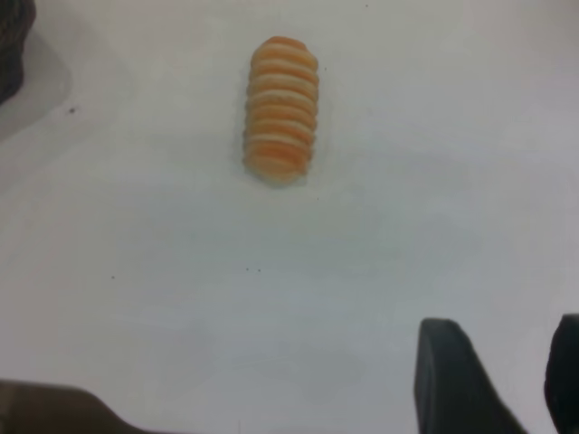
| measured depth of the bread (cm) | 46.3 |
| the bread width across (cm) | 6.1 |
